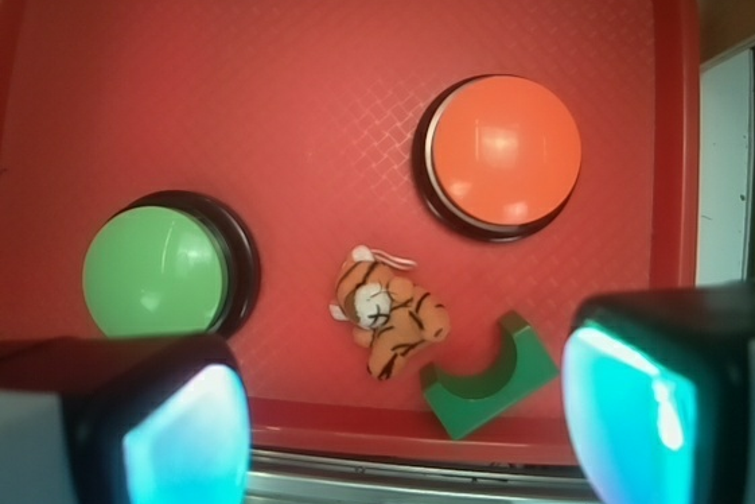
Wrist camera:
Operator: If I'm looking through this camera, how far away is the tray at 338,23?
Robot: 24.8 centimeters
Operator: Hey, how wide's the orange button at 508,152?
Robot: 7.3 centimeters
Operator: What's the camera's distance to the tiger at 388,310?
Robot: 21.0 centimeters
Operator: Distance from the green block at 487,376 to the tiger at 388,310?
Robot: 6.5 centimeters
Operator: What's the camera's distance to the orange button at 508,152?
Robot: 20.2 centimeters
